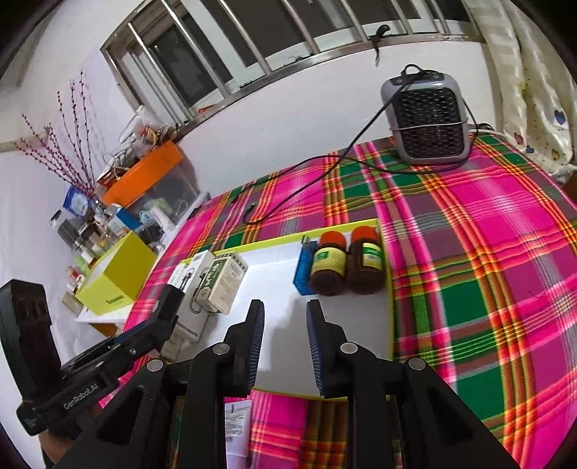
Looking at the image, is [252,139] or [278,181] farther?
[252,139]

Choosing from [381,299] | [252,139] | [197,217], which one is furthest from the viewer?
[252,139]

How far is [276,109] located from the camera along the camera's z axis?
1.723ft

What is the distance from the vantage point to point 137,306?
36.1 centimetres

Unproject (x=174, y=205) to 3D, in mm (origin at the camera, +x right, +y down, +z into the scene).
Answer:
(-334, -126, 593)

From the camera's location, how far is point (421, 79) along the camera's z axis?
0.589ft

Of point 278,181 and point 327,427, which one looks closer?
point 327,427

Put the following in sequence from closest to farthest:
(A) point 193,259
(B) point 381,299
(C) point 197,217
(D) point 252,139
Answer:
(B) point 381,299 → (A) point 193,259 → (C) point 197,217 → (D) point 252,139

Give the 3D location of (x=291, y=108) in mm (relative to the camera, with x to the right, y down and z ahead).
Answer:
(13, -379, 517)

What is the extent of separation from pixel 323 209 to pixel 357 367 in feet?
0.837

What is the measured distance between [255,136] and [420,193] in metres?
0.505

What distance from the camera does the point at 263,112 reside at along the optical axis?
53.3 centimetres

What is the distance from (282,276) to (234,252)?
6.8cm

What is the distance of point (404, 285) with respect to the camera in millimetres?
168

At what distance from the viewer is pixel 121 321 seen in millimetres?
382

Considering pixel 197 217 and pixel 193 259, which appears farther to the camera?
pixel 197 217

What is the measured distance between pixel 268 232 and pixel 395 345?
0.229 meters

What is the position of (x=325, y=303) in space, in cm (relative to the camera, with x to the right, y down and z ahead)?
(3.4, 4.9, 19.1)

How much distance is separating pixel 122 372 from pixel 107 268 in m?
0.356

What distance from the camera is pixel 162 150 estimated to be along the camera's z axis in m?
0.512

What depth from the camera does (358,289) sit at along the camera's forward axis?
0.174 m

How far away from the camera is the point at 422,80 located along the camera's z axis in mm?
179

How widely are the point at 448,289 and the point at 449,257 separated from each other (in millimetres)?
34
